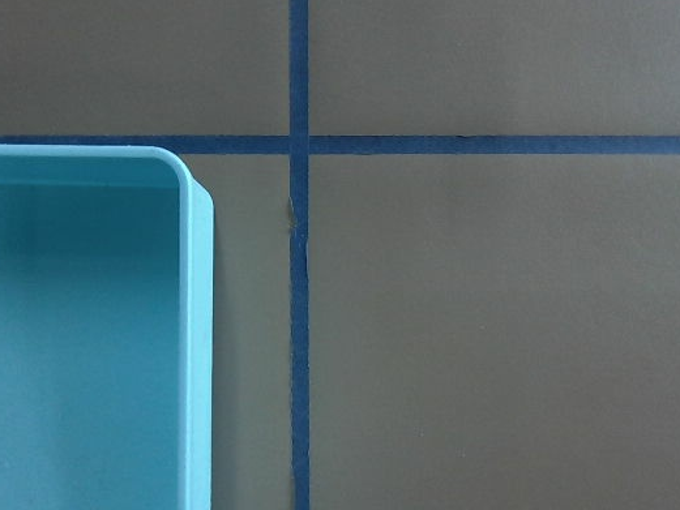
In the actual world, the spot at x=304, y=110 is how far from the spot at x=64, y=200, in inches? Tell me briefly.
About 5.4 in apart.
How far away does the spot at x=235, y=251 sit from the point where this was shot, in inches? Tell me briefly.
Somewhere near 13.0 in.
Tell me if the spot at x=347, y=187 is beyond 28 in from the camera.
nope
